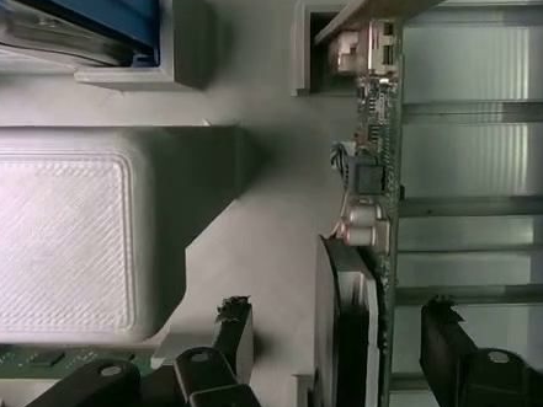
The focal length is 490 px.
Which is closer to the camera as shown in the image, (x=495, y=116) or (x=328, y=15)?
(x=328, y=15)

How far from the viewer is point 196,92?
0.198m

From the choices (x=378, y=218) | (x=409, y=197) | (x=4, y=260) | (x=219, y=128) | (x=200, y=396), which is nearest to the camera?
(x=4, y=260)

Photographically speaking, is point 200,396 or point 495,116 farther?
point 495,116

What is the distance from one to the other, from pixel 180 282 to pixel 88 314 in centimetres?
1.5

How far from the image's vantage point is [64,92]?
203mm

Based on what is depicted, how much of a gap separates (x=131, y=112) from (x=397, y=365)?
159 millimetres

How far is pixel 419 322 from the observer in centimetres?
21.2

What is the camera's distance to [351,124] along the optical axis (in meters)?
0.195

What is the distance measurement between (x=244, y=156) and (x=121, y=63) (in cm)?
6.2

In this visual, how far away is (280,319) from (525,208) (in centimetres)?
11.5

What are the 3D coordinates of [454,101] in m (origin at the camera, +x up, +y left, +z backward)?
(0.042, -0.076, -0.193)

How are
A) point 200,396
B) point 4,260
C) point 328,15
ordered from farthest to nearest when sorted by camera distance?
point 328,15 → point 200,396 → point 4,260

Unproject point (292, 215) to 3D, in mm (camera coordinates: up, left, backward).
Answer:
(-5, -9, -204)

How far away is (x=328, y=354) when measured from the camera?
14.1 centimetres

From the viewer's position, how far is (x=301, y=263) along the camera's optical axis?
0.207 meters

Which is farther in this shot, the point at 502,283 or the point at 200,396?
the point at 502,283

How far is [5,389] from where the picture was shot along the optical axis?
0.227m

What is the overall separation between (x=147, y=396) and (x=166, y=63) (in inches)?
4.01

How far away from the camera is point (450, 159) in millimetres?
198

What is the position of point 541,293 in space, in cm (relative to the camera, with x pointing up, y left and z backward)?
(-3.9, -11.7, -20.3)

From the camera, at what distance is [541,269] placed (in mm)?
201

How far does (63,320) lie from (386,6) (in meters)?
0.080
